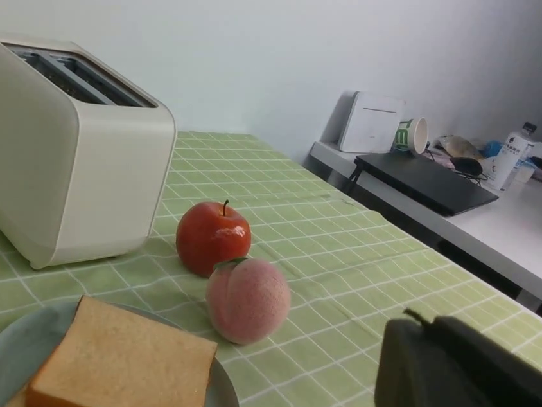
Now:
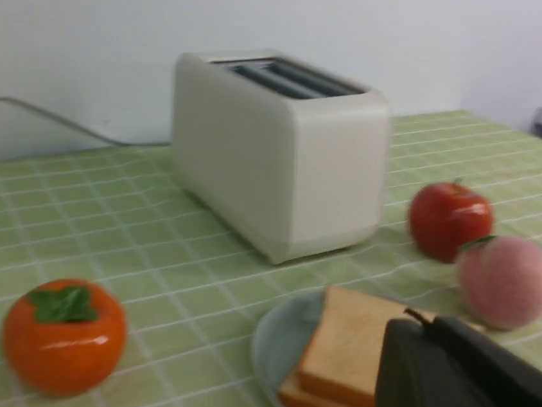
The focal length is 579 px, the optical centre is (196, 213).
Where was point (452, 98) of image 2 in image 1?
[242, 121]
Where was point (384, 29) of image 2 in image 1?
[187, 45]
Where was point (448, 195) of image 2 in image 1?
[215, 215]
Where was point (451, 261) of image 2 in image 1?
[207, 276]
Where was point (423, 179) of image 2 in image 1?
[202, 194]
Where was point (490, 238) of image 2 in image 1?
[242, 259]
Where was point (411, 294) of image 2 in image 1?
[163, 307]
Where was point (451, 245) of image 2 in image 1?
[210, 262]
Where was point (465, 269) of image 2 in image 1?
[214, 287]
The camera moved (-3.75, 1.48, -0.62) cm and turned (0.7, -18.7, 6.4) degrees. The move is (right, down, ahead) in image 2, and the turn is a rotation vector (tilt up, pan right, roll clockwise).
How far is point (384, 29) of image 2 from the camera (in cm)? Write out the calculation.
In image 1: (187, 45)
Lens distortion: small
With the camera's turn undone = (187, 45) rotated by (-0.7, 18.7, -6.4) degrees = (362, 37)
Disparity in x = 362 - 384 = -22 px
Pixels from centre = 362 - 196 = 166 px
Depth = (focal length · move right - pixels from centre · move ahead) / disparity = (579 · (-3.75) - 166 · (-0.62)) / (-22) = (-2171.25 - (-102.92)) / (-22) = -2068.33 / (-22) = 94.0 cm
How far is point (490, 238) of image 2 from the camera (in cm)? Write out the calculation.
In image 1: (242, 259)
Lens distortion: small
With the camera's turn undone = (242, 259) rotated by (-0.7, 18.7, -6.4) degrees = (450, 253)
Disparity in x = 450 - 490 = -40 px
Pixels from centre = 450 - 196 = 254 px
Depth = (focal length · move right - pixels from centre · move ahead) / disparity = (579 · (-3.75) - 254 · (-0.62)) / (-40) = (-2171.25 - (-157.48)) / (-40) = -2013.77 / (-40) = 50.3 cm
